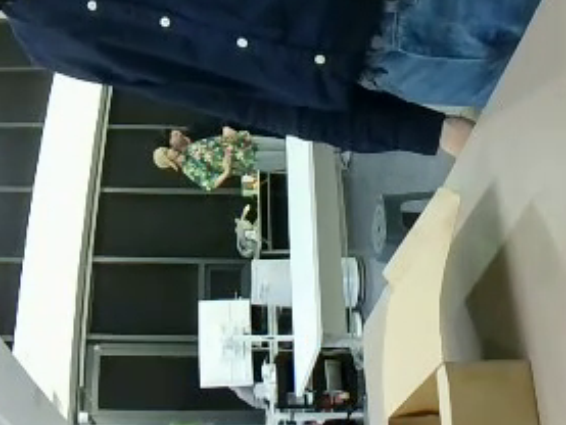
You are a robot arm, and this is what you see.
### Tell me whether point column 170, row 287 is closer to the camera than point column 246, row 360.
no

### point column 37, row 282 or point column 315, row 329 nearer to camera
Pretty sure it's point column 315, row 329.

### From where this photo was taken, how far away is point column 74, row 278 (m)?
Roughly 6.34 m.

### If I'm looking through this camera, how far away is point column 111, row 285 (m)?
The depth is 6.58 m.

